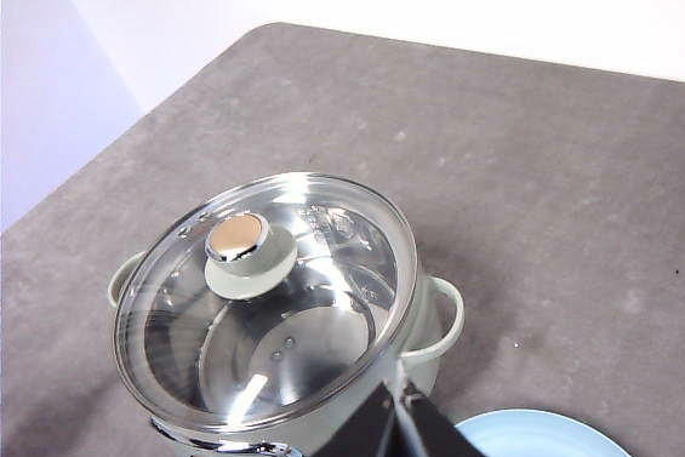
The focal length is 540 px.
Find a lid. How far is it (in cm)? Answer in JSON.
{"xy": [260, 262], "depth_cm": 33.3}
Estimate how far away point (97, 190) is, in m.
0.710
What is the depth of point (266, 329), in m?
0.479
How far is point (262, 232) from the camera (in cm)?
33.4
